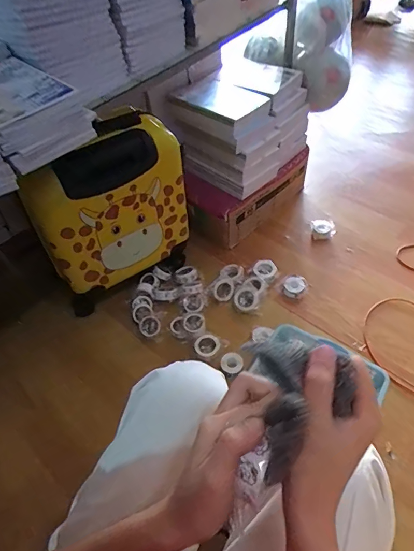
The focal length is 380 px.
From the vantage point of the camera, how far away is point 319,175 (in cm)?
145.1

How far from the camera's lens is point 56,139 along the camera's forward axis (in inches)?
24.62

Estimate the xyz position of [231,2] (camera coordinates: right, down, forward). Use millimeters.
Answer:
(58, -631, 880)

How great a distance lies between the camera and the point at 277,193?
121.3cm

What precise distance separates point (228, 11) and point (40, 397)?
41.54 inches

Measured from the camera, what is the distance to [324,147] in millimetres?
1580

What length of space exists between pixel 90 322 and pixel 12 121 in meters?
0.605

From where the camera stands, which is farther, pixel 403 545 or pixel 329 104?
pixel 329 104

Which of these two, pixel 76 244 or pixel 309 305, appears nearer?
pixel 76 244

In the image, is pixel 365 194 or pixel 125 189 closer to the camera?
pixel 125 189

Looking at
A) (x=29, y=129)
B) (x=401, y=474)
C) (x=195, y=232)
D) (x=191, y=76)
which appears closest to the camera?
(x=29, y=129)

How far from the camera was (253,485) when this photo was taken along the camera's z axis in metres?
0.262

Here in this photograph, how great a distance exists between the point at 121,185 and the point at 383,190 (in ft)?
3.017

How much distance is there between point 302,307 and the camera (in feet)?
3.304

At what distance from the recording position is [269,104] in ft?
3.423

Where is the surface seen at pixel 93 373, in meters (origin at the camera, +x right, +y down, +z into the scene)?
(-0.306, 0.263, 1.024)

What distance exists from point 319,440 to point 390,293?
0.874m

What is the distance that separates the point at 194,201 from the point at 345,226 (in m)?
0.486

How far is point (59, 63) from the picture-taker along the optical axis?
0.706m

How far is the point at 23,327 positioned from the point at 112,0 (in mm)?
819

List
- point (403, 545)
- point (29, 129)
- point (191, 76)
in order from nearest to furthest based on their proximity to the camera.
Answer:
point (29, 129) → point (403, 545) → point (191, 76)

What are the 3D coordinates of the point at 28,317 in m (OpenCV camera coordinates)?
(-0.508, 0.120, 1.089)

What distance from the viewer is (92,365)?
3.378 ft
